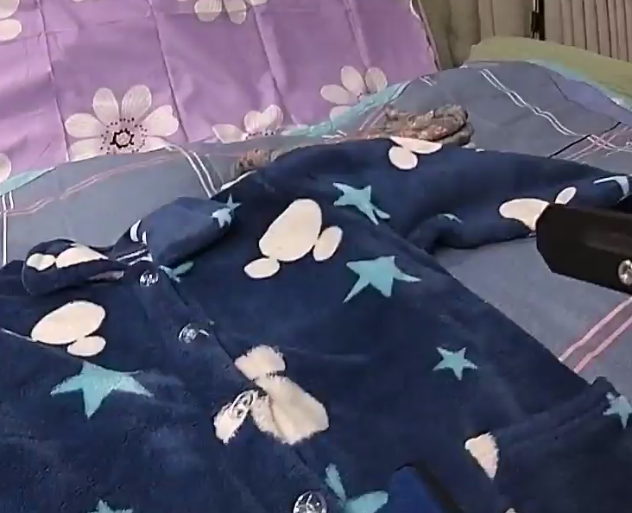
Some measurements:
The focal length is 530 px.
distance camera pixel (68, 26)
Answer in mm. A rough figure will do. Spell it out.
=> one thousand twenty millimetres
Quick one: depth of pixel (218, 15), in mm? A rough figure will do. Spell it out.
=> one thousand one hundred fifty-two millimetres
I need to know if pixel (95, 30) is closer than 500 millimetres to the camera.
=> nope
How far do you reckon pixel (439, 364) is from pixel (68, 26), in mm? A rough figure will do. Spell it out.
=> one thousand one hundred nine millimetres
does the camera sit more than 600 millimetres from pixel (155, 22)
=> yep
Compute the depth of pixel (439, 364) in camera coordinates. Answer in mm. A rough figure will do. Spell it out.
=> two hundred eighty-seven millimetres
